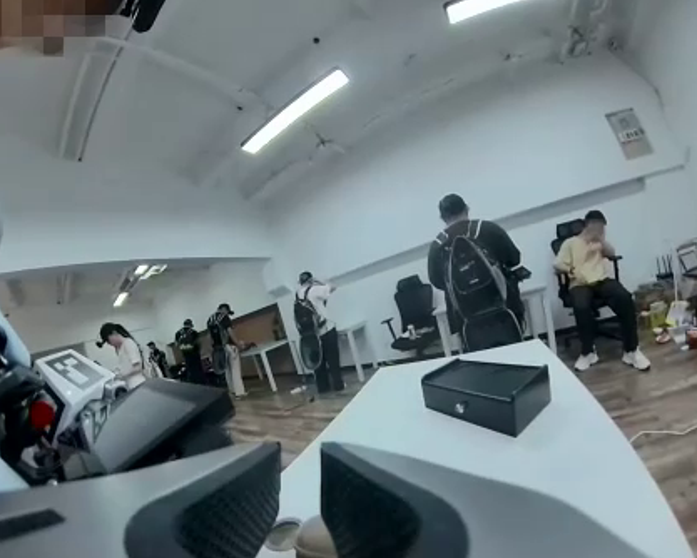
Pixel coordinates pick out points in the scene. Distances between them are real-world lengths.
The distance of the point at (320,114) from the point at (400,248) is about 1.99 m.
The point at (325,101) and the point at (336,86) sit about 0.93 m from each other.
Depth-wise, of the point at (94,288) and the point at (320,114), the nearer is the point at (320,114).
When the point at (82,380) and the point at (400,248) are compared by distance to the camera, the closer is the point at (82,380).
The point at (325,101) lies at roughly 2.79 m from the camera.
